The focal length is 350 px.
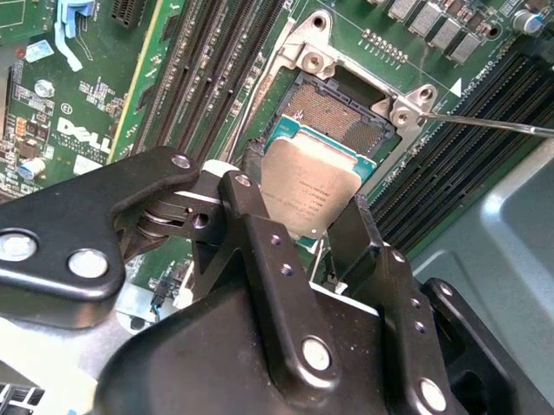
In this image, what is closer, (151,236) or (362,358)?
(362,358)

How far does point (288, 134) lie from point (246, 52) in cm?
3.9

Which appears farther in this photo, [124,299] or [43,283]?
[124,299]

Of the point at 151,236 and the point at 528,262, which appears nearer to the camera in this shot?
the point at 151,236

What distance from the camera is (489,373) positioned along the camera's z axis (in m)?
0.09

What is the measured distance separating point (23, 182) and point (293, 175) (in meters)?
0.15

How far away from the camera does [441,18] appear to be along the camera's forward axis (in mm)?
131

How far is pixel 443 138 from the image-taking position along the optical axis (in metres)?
0.16

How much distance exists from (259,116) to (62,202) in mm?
103

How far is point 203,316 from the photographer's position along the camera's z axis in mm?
64

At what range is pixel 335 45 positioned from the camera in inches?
5.51

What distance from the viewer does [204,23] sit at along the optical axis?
0.13 meters

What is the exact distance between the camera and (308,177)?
0.14 metres

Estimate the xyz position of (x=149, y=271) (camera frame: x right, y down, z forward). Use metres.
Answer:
(-0.082, 0.041, 0.220)

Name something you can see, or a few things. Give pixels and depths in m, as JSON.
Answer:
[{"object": "thin silver lever", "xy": [495, 125], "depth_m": 0.116}, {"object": "cpu", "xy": [308, 182], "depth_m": 0.144}]

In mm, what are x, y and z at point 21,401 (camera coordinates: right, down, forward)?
(-153, 116, 205)

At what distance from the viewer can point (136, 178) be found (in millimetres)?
87
